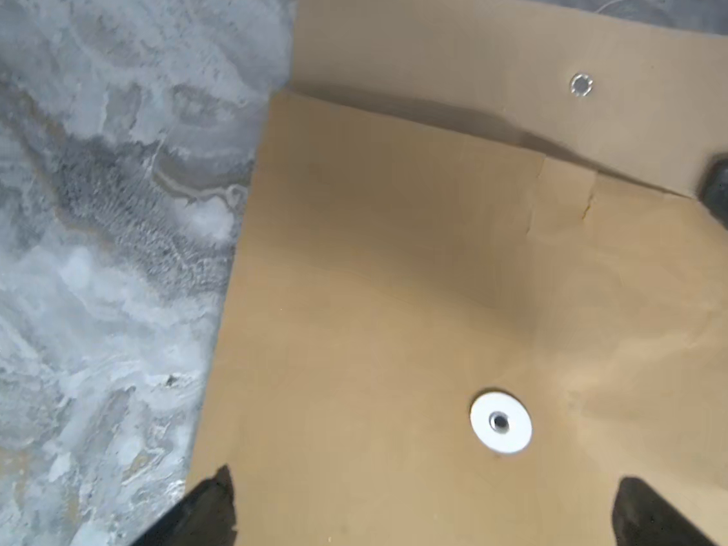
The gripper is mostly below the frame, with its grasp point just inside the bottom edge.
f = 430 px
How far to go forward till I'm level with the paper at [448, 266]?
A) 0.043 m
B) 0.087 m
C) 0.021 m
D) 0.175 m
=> B)
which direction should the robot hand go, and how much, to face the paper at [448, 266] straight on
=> 0.009 m right / 0.010 m up
